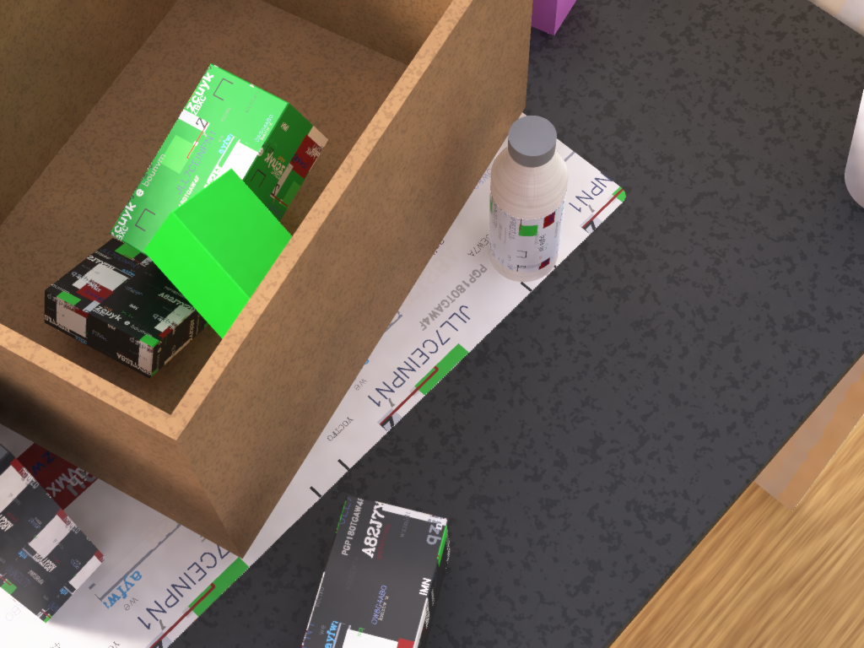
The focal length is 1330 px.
So how far away from us is the block at (218, 248) in this picture?
A) 41.6 centimetres
B) 22.2 centimetres
C) 78.0 centimetres
D) 146.3 centimetres
C
how far between the block at (218, 248) and the bottle at (527, 202)
A) 20.3 centimetres
B) 43.4 centimetres
A
the bottle at (527, 202) further than 40 centimetres from cam
A) No
B) Yes
B
Tell me the distance from the viewpoint to the box at (123, 308).
A) 413.0 centimetres
B) 88.8 centimetres
C) 191.5 centimetres
B
Is the camera closer to the spot at (418, 284) than to the spot at (83, 372)?
A) No
B) Yes
A
The spot at (83, 228) — depth?
A) 51.2 centimetres
B) 97.4 centimetres
C) 26.9 centimetres
B
